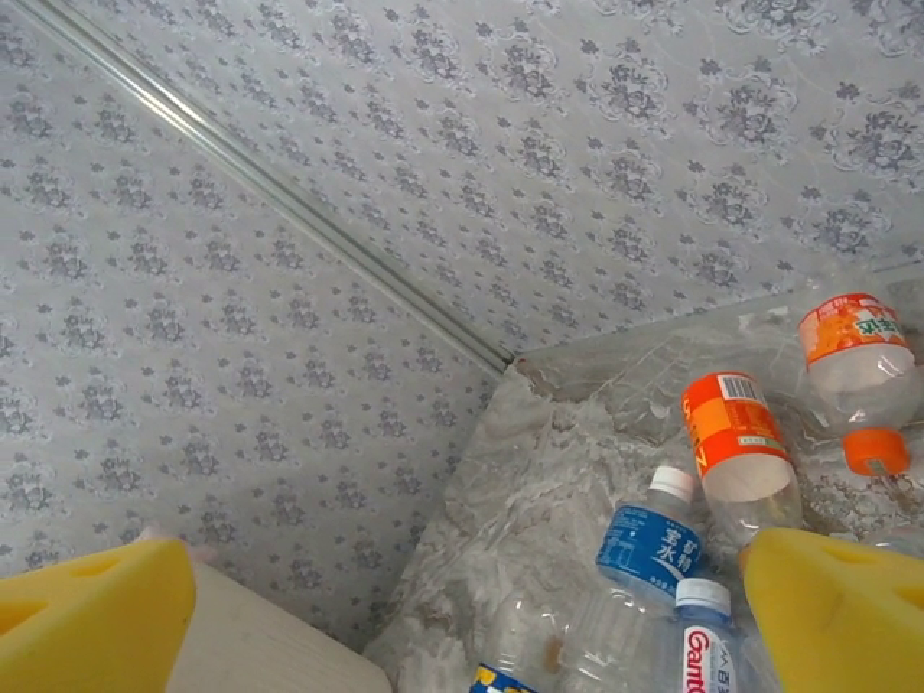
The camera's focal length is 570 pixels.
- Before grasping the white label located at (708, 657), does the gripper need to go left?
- No
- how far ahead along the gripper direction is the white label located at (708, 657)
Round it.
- 0.14 metres
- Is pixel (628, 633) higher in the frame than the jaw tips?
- No
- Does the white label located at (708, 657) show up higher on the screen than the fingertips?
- No
